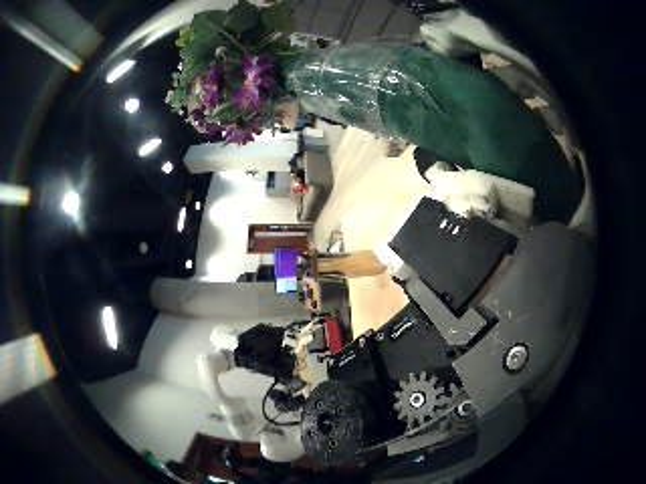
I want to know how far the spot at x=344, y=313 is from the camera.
2529 mm
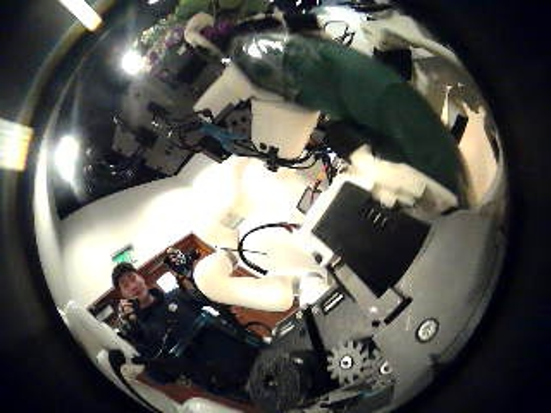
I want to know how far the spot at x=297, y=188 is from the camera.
2334 mm
